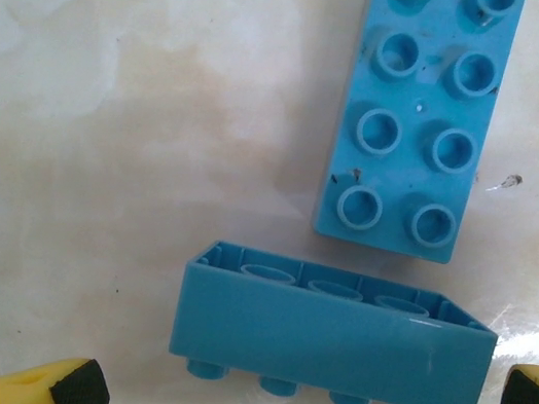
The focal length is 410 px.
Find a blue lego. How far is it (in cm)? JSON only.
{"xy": [331, 339], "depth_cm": 7.9}
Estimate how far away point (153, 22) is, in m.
0.101
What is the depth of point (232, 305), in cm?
7.8
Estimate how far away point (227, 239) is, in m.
0.108
